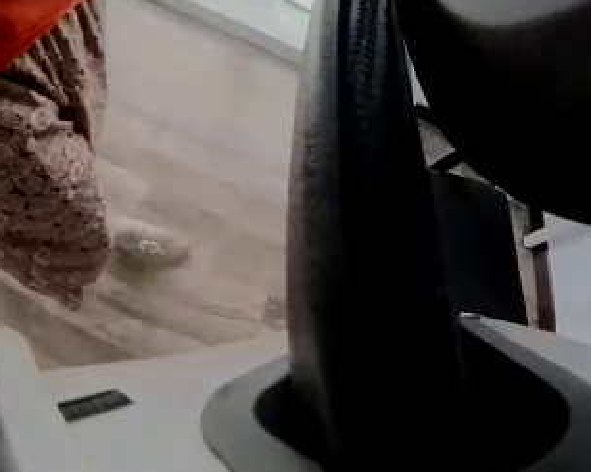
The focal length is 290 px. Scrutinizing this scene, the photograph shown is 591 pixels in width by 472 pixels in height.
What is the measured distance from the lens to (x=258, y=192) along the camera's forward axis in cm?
108.1

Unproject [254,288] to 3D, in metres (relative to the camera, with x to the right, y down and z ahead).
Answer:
(-0.129, 0.163, 0.971)

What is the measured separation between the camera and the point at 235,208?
3.433 ft

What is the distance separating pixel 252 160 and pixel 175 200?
0.305 m

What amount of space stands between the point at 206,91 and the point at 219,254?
668mm

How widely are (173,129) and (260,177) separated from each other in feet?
1.219

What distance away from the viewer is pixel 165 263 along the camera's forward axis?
943 mm

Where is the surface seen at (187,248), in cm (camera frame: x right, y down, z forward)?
(-33.6, 4.4, 97.0)

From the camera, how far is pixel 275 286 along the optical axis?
98.8 cm

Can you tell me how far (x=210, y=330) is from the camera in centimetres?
90.4

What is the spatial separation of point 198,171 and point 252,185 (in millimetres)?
192

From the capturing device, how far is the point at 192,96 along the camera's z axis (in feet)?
3.742

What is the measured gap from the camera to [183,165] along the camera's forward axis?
1053 millimetres

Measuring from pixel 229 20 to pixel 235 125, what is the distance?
57.2cm

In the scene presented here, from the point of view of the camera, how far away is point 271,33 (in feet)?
3.986

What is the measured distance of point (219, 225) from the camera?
1018 millimetres

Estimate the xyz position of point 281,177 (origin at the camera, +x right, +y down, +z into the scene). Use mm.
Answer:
(-59, -215, 1121)
